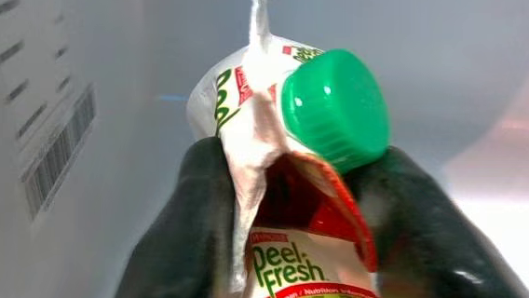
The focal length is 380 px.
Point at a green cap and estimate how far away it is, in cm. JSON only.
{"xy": [335, 106], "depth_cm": 7.1}
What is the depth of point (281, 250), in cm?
9.0
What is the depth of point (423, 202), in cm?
6.8
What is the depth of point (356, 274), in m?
0.09
